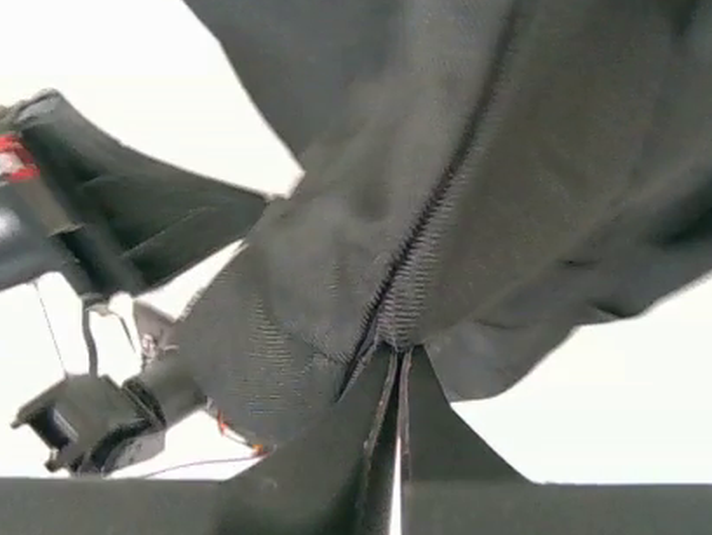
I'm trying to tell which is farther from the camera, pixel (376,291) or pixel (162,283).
pixel (162,283)

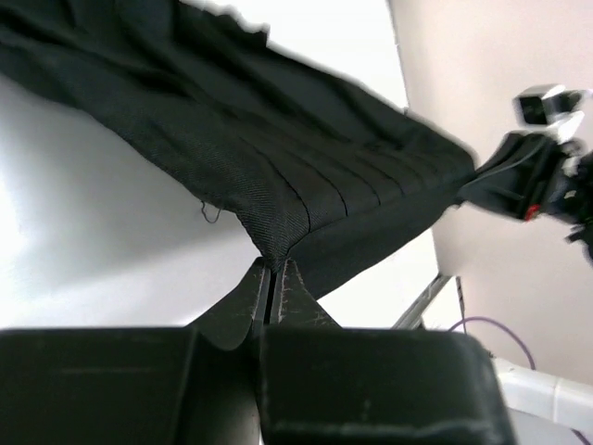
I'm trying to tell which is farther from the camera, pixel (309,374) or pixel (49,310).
pixel (49,310)

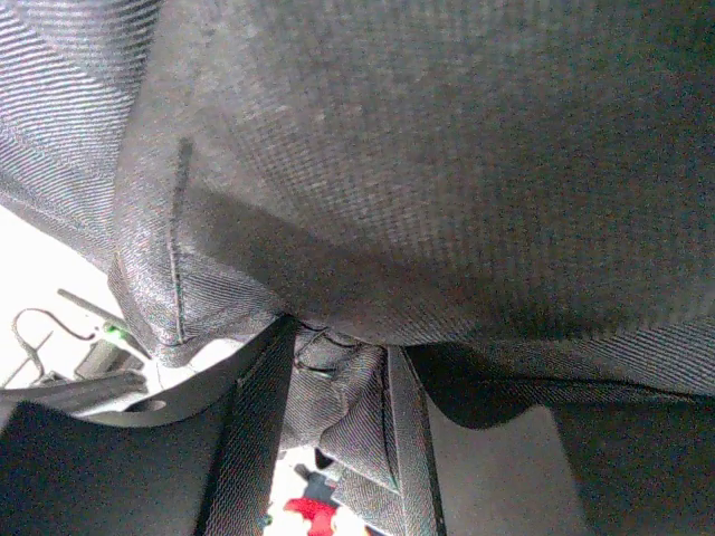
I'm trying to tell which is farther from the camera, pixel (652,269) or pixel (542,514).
pixel (652,269)

